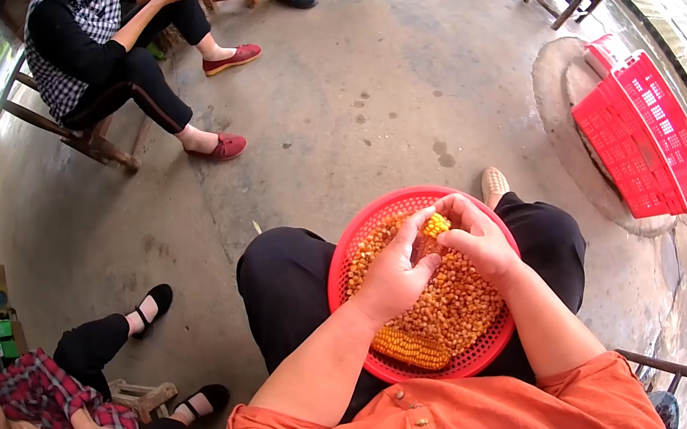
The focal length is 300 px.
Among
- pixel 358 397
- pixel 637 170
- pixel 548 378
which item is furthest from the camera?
pixel 637 170

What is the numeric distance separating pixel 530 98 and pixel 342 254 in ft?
3.42

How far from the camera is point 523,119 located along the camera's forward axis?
92.5 cm

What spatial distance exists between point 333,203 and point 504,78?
0.84m

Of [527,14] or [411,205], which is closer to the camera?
[411,205]

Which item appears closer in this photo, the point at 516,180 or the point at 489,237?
the point at 489,237

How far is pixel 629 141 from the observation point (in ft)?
2.19

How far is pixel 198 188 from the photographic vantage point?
0.93 metres

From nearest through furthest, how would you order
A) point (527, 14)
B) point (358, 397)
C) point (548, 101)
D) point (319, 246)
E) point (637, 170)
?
point (358, 397) → point (319, 246) → point (637, 170) → point (548, 101) → point (527, 14)

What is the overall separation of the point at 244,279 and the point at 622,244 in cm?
133.9

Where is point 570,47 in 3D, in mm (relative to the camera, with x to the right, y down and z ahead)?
(1116, -883, 1027)

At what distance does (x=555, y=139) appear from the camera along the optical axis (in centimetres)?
91.9

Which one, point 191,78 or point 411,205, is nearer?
point 411,205

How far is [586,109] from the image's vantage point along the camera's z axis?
801mm

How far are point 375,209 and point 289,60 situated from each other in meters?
0.86

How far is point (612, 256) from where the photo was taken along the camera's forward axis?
82.0 centimetres

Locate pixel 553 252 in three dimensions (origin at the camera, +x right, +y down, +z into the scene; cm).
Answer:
(30.1, 5.6, 35.5)

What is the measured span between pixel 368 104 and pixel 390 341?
2.568 feet

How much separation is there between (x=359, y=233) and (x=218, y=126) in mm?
769

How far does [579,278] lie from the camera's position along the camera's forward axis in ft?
1.14

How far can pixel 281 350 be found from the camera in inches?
14.56

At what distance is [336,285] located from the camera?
0.42 meters

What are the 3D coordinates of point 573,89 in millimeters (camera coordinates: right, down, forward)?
(957, -554, 923)
